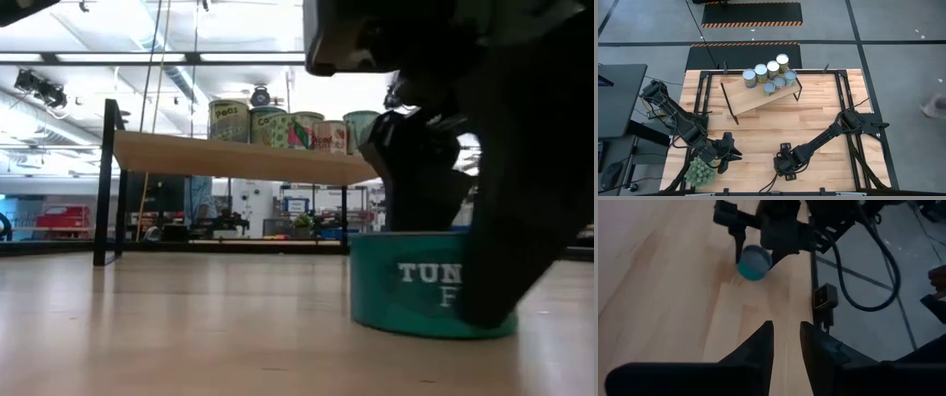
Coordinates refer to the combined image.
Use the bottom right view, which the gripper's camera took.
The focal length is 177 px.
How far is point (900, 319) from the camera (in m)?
1.963
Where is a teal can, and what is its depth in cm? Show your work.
Position in the image: (754, 261)
Edge pixels: (741, 256), (768, 269)
Span in pixels = √((768 - 741)² + (269 - 256)²) = 30 px
Actual span ≈ 5.8 cm
Depth = focal length × actual span / span in pixels = 177 × 5.8 / 30 = 34.2 cm
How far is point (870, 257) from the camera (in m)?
2.307
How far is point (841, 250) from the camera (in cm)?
208.9
